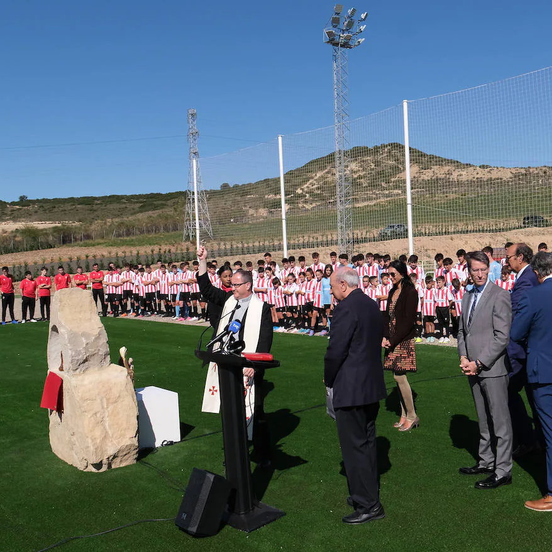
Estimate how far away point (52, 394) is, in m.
5.67
